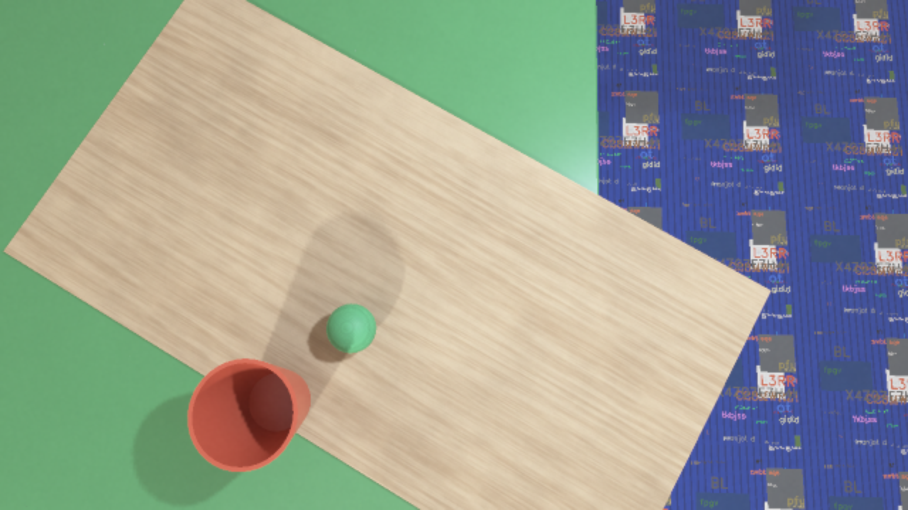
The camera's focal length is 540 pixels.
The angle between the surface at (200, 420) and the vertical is 9°.
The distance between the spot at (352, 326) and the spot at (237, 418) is 11.6 centimeters.
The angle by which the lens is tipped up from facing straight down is 9°.
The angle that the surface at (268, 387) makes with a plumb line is 90°.
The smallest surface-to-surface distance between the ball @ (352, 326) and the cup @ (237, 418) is 3.6 centimeters.
